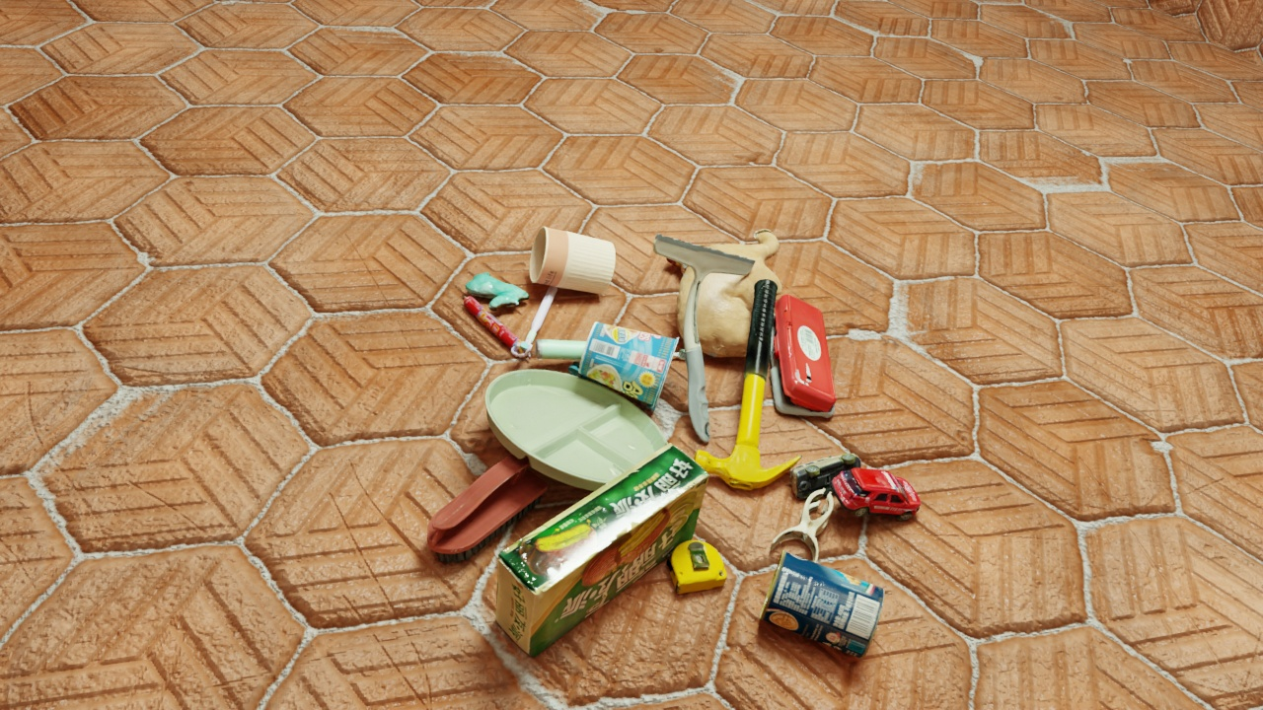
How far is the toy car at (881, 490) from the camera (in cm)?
105.9
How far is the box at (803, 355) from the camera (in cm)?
125.3
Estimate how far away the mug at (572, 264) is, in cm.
132.6
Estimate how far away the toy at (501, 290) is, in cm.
129.1
